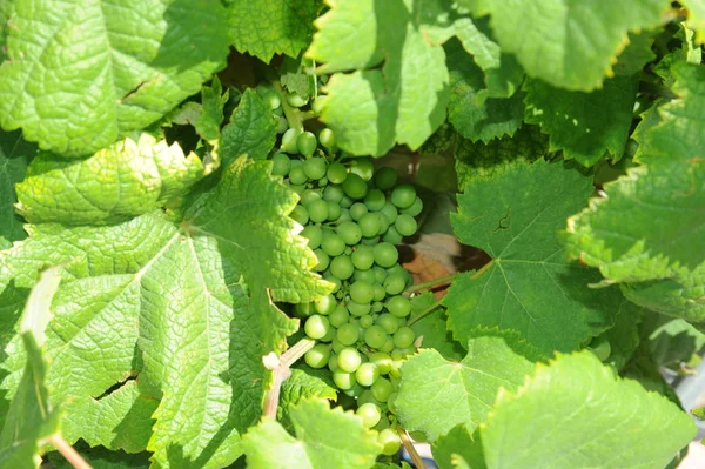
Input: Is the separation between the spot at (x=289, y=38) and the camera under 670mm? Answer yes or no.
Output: yes
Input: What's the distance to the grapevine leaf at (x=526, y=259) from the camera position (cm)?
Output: 48.9cm
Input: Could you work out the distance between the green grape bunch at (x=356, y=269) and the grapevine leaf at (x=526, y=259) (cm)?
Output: 7.5cm
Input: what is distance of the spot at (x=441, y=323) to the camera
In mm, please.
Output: 502mm
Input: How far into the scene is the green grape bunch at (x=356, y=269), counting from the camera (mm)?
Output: 483mm
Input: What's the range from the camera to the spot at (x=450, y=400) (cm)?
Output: 46.3cm
